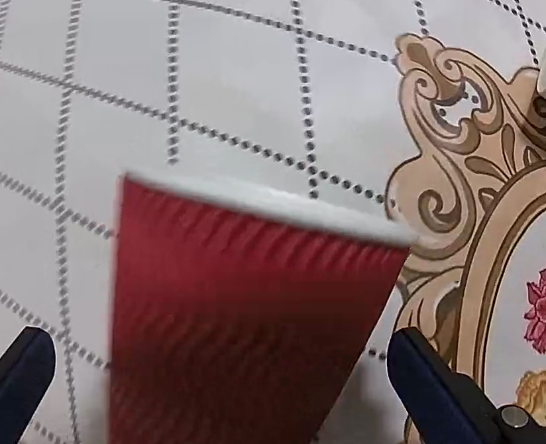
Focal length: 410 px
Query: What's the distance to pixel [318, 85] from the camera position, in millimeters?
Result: That's 160mm.
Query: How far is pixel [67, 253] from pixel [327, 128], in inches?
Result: ~5.0in
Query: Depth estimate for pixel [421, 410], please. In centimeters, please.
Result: Looks like 9.7cm.
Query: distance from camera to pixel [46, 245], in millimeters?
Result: 169mm, roughly.
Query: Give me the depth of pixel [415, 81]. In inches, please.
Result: Approximately 6.1in.
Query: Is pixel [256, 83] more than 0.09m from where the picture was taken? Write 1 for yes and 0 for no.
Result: 1
